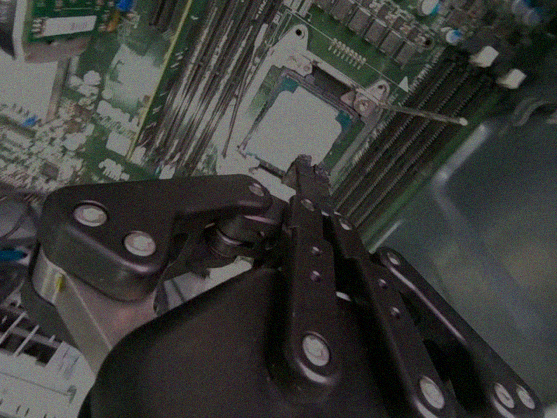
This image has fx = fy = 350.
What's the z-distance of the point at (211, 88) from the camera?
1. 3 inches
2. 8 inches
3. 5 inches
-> 2
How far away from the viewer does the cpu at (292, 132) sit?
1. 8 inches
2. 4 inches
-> 1
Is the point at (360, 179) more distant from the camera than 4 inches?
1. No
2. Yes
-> 2
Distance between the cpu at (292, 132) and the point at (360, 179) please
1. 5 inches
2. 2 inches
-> 2
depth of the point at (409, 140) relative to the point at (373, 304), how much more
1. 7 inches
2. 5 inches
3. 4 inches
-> 2
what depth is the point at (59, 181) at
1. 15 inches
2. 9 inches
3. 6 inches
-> 2
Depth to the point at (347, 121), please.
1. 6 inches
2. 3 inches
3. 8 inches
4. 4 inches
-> 3
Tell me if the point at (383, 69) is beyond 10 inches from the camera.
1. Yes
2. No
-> 2
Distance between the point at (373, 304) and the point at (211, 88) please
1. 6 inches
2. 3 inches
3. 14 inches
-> 1
